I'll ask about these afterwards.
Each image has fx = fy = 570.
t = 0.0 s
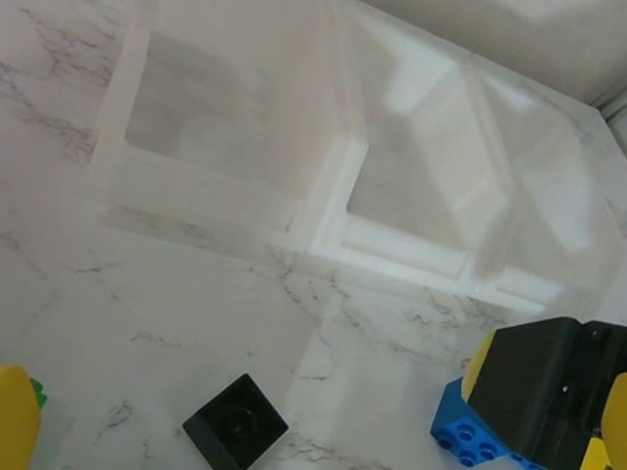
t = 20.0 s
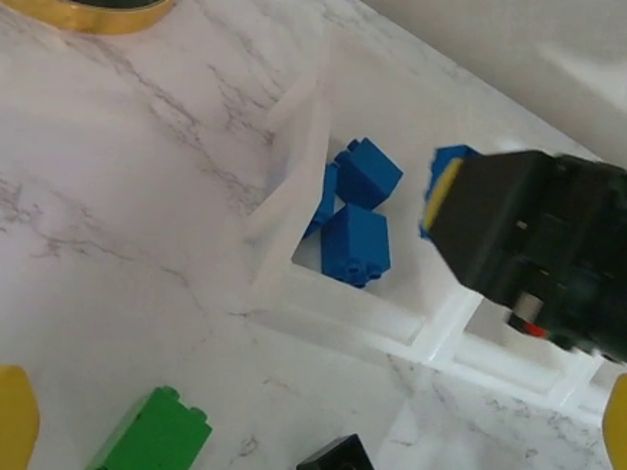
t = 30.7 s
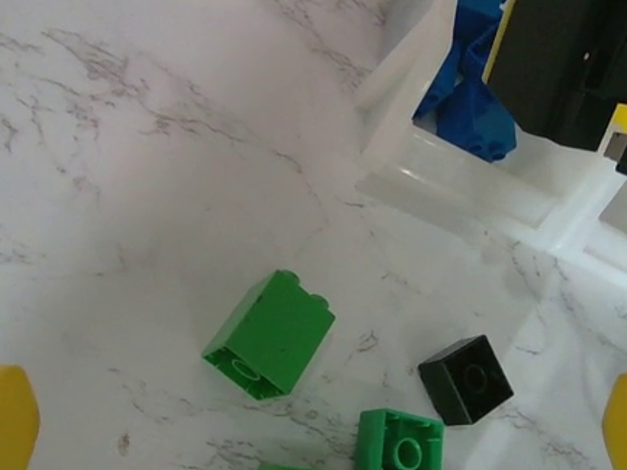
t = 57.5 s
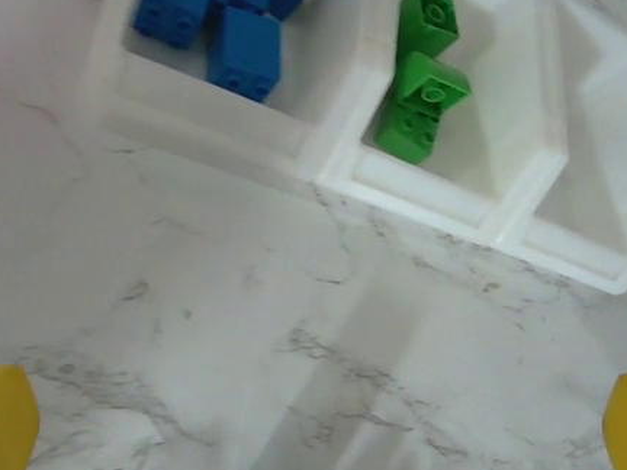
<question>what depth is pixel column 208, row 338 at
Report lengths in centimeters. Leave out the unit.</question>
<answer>27.4</answer>
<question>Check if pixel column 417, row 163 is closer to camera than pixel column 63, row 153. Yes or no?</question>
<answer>no</answer>
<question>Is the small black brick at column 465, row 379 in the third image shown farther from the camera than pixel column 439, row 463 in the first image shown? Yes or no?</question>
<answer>no</answer>
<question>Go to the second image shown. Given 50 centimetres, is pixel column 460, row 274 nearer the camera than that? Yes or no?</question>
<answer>yes</answer>
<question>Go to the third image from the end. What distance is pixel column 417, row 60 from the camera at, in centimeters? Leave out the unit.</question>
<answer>55.9</answer>
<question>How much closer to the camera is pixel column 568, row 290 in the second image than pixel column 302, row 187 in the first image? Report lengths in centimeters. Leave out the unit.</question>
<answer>12.0</answer>
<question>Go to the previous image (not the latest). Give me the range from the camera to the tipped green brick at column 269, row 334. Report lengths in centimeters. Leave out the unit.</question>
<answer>21.8</answer>
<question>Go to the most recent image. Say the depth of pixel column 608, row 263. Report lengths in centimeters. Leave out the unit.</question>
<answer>37.3</answer>
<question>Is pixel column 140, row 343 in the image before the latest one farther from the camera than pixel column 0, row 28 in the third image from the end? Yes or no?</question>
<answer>no</answer>
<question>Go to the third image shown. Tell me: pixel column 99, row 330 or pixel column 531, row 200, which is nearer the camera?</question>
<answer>pixel column 99, row 330</answer>
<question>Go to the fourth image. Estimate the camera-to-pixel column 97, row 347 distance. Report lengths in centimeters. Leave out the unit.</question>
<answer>25.0</answer>
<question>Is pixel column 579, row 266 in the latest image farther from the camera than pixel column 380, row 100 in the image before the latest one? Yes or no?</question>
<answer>yes</answer>
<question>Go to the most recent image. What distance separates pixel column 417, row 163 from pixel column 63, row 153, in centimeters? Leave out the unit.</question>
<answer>20.7</answer>
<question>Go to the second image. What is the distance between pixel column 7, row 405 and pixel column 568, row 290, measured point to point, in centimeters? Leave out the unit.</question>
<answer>17.2</answer>
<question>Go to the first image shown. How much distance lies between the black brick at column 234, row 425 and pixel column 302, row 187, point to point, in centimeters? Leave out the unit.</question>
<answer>13.2</answer>
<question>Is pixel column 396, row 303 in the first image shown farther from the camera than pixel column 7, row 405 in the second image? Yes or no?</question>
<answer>yes</answer>
